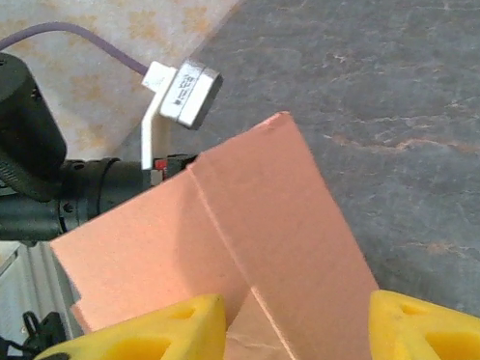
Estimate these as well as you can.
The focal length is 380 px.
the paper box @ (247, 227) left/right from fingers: left: 13 mm
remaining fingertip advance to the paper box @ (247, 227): 19 mm
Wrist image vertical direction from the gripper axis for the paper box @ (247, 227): up
